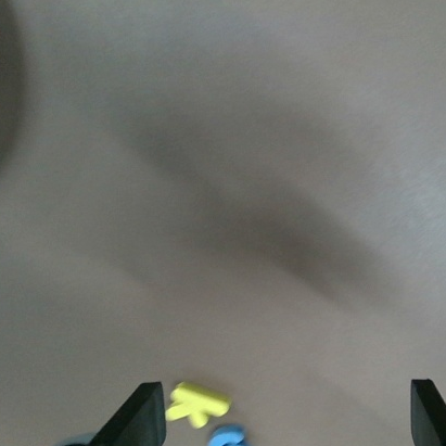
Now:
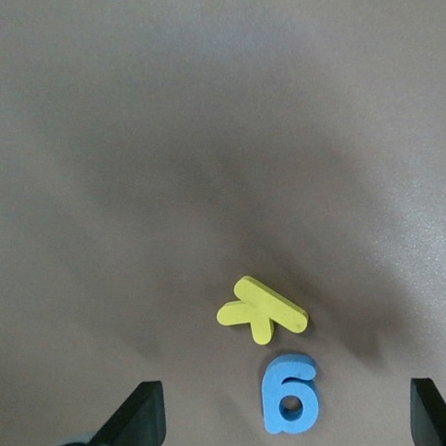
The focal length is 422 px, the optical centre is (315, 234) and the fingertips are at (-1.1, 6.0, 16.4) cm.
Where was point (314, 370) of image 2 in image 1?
[242, 434]
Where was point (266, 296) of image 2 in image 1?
[197, 395]
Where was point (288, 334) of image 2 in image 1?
[219, 414]
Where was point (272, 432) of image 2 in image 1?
out of view
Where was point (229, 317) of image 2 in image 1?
[173, 414]
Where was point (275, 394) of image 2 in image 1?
out of view
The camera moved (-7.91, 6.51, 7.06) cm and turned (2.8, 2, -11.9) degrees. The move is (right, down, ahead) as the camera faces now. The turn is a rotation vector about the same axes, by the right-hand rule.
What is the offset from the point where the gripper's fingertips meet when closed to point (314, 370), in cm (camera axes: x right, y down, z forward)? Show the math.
Match in image 1: (242, 434)
Lens distortion: small
Without the rotation = (242, 434) rotated by (-2.8, -2, 11.9) degrees = (182, 440)
Shift in x = 182 - 314 = -132 px
Pixels from centre = 182 - 315 = -133 px
Depth = (focal length * move right - pixels from centre * move ahead) / shift = (422 * (-7.91) - (-133) * 7.06) / (-132) = (-3338.02 - (-938.98)) / (-132) = -2399.04 / (-132) = 18.2 cm
Right of the camera = (x - centre x) * depth / focal length = (314 - 315) * 18.2 / 422 = 0.0 cm
Down from the camera = (y - centre y) * depth / focal length = (370 - 234) * 18.2 / 422 = 5.9 cm
From the fingertips = (right, down, depth) - fingertips = (0.0, 5.9, 18.2) - (-1.1, 6.0, 16.4) = (1.1, -0.1, 1.8) cm
Between the fingers? no
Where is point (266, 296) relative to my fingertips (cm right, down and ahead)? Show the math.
Match in image 1: (197, 395)
Lens distortion: small
Without the rotation = (197, 395) rotated by (-2.8, -2, 11.9) degrees = (145, 391)
Shift in x = 145 - 266 = -121 px
Pixels from centre = 145 - 315 = -170 px
Depth = (focal length * move right - pixels from centre * move ahead) / shift = (422 * (-7.91) - (-170) * 7.06) / (-121) = (-3338.02 - (-1200.2)) / (-121) = -2137.82 / (-121) = 17.7 cm
Right of the camera = (x - centre x) * depth / focal length = (266 - 315) * 17.7 / 422 = -2.1 cm
Down from the camera = (y - centre y) * depth / focal length = (296 - 234) * 17.7 / 422 = 2.6 cm
From the fingertips = (right, down, depth) - fingertips = (-2.1, 2.6, 17.7) - (-1.1, 6.0, 16.4) = (-1.0, -3.4, 1.3) cm
Between the fingers? no
